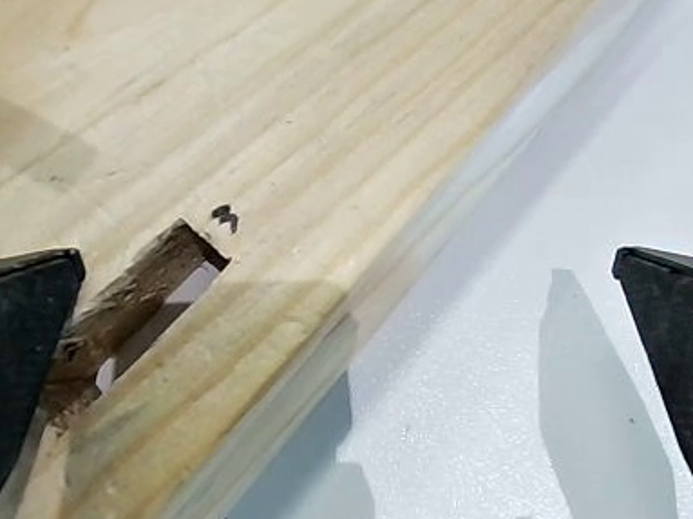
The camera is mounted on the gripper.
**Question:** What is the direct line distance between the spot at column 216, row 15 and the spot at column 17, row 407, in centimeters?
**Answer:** 9.8

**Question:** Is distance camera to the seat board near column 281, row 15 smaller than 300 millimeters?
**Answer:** yep

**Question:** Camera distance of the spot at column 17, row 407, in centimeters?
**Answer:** 8.1

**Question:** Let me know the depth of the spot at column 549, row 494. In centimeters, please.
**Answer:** 11.2

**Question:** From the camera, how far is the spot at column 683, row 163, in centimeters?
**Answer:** 14.3

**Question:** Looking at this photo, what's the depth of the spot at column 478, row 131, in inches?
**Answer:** 4.3

